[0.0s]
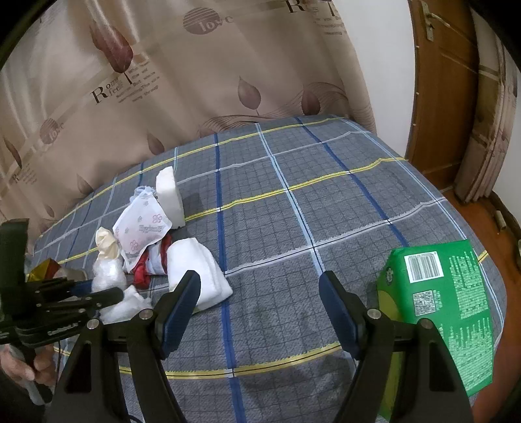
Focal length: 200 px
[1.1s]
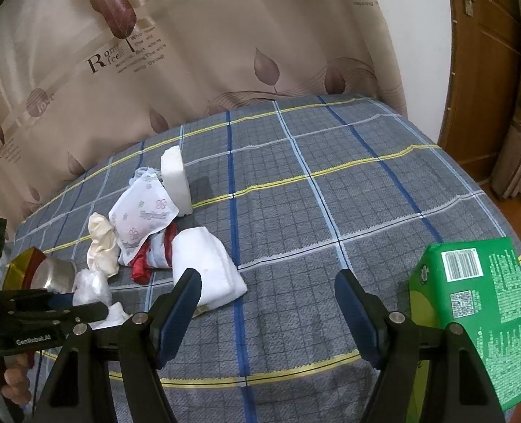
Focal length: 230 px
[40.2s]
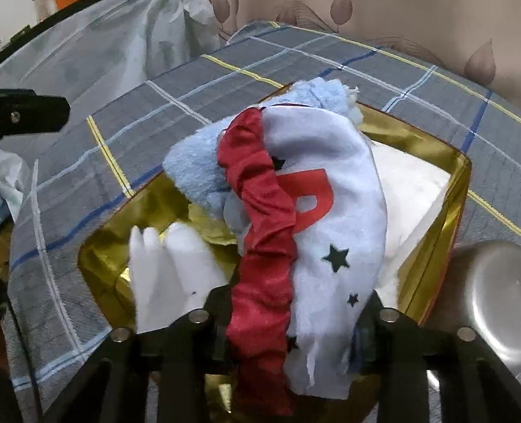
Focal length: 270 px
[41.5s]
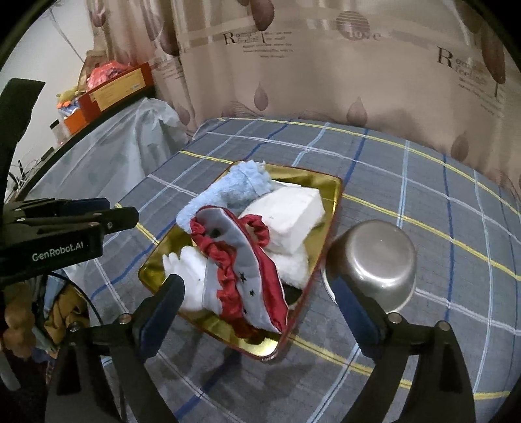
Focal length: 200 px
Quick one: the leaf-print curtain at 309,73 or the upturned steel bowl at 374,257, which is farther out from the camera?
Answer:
The leaf-print curtain is further away.
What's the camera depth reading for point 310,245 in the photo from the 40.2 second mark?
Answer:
It's roughly 86 mm from the lens.
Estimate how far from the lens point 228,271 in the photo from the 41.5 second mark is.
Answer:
Depth: 156 mm.
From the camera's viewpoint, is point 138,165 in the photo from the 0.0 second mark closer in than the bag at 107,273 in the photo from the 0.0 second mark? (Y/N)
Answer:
N
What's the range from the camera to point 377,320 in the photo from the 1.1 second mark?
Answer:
The depth is 66 mm.
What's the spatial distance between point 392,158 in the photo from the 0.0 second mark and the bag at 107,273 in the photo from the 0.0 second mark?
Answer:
The distance is about 453 mm.
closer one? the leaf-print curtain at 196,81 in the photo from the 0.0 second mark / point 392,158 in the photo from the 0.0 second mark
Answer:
Point 392,158 in the photo from the 0.0 second mark.
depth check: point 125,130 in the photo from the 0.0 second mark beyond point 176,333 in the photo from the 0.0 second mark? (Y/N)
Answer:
Y
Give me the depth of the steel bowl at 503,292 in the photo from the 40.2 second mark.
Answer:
Roughly 101 mm.
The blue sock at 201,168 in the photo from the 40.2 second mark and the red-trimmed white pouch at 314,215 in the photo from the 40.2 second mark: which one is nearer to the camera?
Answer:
The red-trimmed white pouch is in front.
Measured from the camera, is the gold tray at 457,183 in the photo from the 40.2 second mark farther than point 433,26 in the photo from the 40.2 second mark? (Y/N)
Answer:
N
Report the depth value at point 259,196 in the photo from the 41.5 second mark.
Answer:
That's 217 mm.
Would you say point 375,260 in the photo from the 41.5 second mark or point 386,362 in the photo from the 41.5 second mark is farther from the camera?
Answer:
That's point 375,260 in the photo from the 41.5 second mark.
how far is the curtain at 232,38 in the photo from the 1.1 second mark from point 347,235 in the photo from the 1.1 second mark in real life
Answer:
Looks like 420 mm.
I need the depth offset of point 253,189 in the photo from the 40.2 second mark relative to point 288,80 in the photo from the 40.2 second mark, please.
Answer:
About -222 mm.
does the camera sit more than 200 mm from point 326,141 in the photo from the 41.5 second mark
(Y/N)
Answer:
Y
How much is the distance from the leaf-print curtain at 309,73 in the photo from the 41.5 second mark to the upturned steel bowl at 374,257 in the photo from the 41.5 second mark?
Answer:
438 mm
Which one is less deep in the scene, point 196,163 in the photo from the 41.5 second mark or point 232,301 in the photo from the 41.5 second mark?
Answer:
Going with point 232,301 in the photo from the 41.5 second mark.
